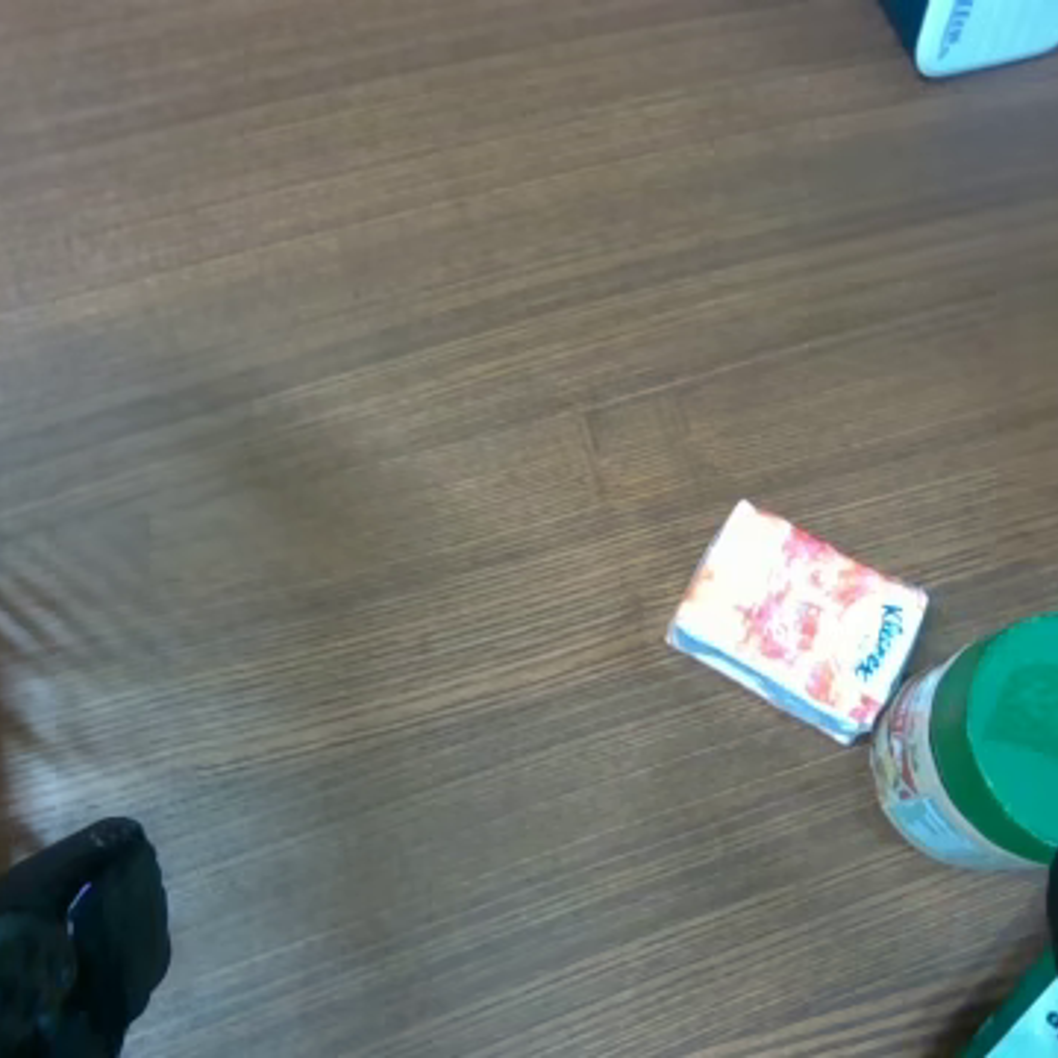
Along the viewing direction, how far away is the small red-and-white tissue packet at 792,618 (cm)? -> around 31.6 cm
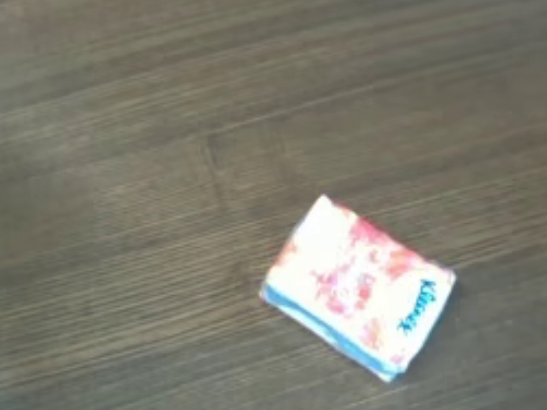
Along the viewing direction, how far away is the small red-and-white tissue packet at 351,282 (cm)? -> around 31.6 cm
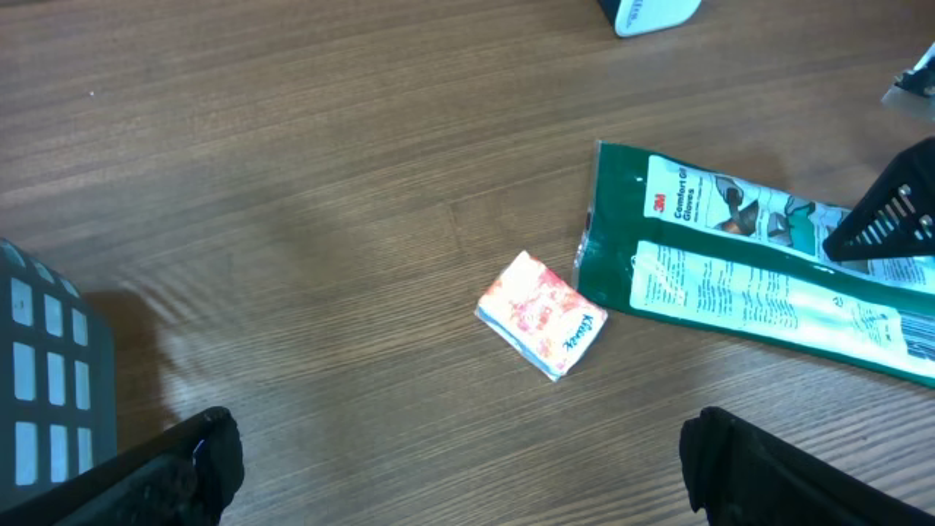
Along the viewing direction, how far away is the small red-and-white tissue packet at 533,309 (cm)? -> around 31.3 cm
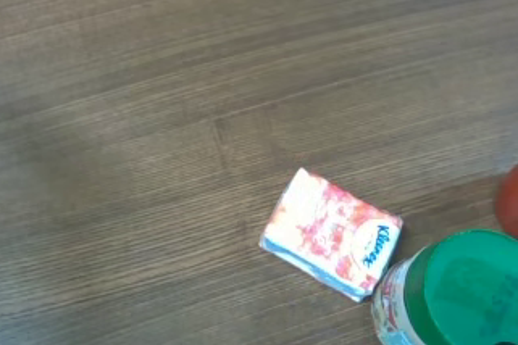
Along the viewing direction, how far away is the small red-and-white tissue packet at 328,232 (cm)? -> around 31.6 cm
